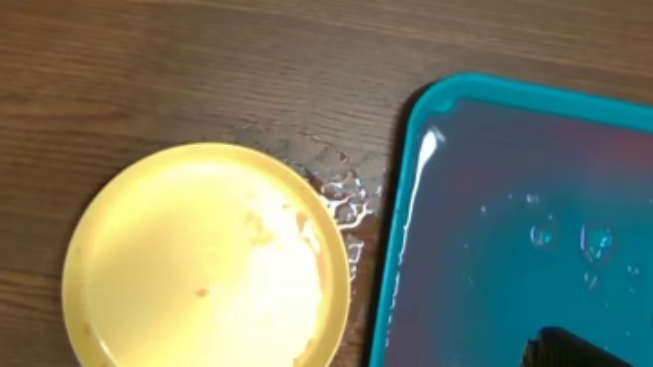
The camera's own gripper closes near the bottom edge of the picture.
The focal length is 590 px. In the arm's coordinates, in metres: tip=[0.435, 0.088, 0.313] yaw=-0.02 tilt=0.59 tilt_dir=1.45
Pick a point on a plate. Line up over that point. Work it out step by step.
Plate: at (208, 282)
Where the gripper would land: (208, 250)
Gap right in the image: about 0.000 m
Gap up in the image: about -0.021 m
Image right, in the arm's axes = (cos(yaw), sin(yaw)) = (cos(-0.02), sin(-0.02)) = (1.000, -0.020)
Image up, in the arm's axes = (-sin(yaw), cos(yaw)) = (0.020, 1.000)
Move = gap right * image right + gap up * image up = 0.000 * (1.000, -0.020) + (-0.021) * (0.020, 1.000) = (0.000, -0.021) m
Target = tip + move = (0.435, 0.088) + (0.000, -0.021) = (0.435, 0.067) m
Distance to move = sqrt(0.000^2 + (-0.021)^2) = 0.021 m
Lined up before moving (within 0.02 m)? 0.021 >= 0.02, so no
